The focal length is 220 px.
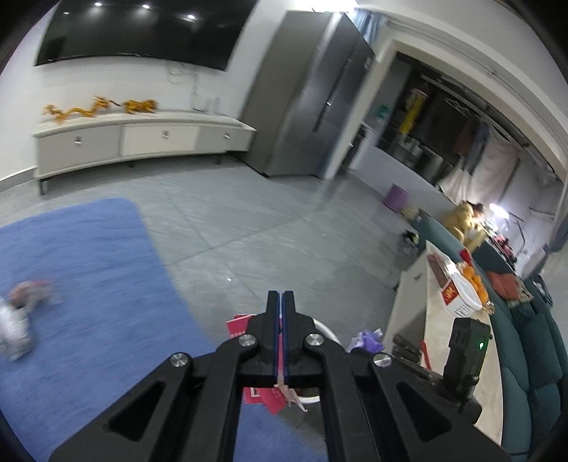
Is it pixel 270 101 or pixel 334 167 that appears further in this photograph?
pixel 334 167

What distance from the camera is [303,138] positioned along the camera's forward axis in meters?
1.93

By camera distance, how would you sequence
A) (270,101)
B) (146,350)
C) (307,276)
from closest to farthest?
(146,350) → (307,276) → (270,101)

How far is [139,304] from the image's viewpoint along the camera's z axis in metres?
0.23

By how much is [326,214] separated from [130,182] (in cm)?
155.5

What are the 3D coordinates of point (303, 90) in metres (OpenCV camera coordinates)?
(0.187, -1.213, 1.468)

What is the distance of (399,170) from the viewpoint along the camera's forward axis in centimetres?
321.5

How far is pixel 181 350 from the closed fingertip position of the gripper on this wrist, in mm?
165

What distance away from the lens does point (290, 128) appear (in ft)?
5.58

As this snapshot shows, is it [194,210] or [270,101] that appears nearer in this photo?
[194,210]

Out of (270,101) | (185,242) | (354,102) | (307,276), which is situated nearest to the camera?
(185,242)

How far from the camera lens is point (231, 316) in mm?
781

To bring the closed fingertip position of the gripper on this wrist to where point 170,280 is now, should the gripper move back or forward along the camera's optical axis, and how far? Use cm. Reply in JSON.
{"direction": "forward", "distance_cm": 14.5}

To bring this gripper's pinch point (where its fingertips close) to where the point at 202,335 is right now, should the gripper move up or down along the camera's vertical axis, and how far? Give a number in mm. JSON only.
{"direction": "down", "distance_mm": 82}

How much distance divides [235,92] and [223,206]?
1.22 m

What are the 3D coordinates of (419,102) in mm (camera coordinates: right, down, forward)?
(2106, -2073, 2329)

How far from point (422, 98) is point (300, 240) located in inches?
122.24

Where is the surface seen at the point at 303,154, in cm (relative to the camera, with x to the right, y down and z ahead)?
(23.1, -86.9, 210.2)

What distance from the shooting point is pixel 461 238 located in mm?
2275

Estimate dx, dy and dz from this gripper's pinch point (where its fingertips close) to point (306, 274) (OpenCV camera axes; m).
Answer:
(0.136, 0.151, 1.017)

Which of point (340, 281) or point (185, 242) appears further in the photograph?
point (340, 281)

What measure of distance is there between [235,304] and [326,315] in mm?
424

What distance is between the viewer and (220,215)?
1259 mm

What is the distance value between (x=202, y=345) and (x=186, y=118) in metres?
1.59

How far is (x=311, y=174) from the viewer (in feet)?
8.33

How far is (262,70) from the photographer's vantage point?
1.61 metres

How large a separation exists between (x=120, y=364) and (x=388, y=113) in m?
4.19
